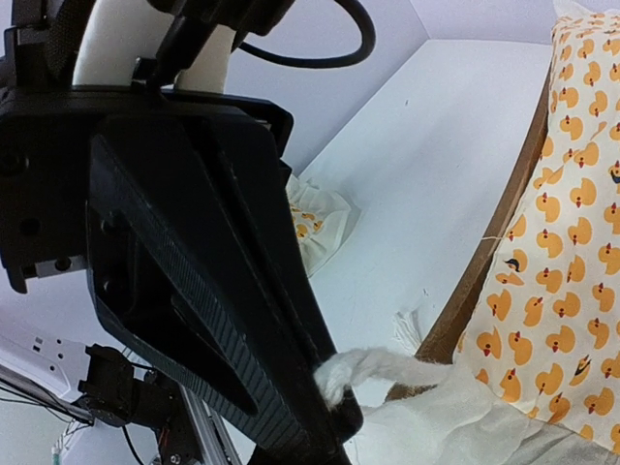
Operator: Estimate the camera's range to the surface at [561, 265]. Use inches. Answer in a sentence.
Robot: The surface at [561, 265] appears at a camera distance of 5.7 in.
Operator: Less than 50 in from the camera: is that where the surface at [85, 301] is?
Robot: yes
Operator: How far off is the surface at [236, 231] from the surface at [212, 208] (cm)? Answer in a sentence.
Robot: The surface at [236, 231] lies at a distance from the surface at [212, 208] of about 0.7 cm.
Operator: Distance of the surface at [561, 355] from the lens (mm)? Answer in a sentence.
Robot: The surface at [561, 355] appears at a camera distance of 118 mm.
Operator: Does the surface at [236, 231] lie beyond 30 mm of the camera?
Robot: yes
